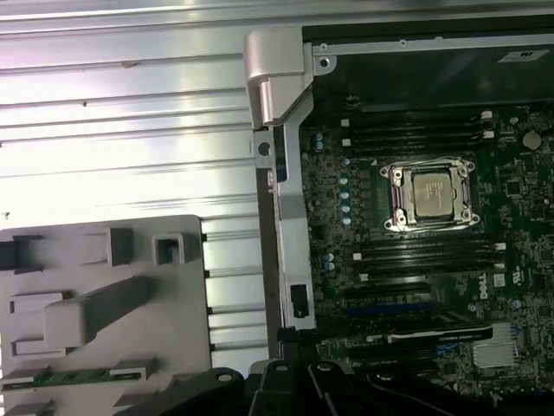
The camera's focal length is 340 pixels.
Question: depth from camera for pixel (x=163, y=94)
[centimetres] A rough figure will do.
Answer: 38 cm.

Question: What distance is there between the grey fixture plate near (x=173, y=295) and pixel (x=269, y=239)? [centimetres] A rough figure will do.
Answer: 12 cm.

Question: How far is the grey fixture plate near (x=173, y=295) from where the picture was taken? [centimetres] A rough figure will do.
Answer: 36 cm.

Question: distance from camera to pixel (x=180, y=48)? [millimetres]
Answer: 380 mm.

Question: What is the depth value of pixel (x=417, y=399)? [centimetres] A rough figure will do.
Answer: 10 cm.

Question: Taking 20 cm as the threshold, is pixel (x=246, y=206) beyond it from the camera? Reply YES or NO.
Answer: YES.

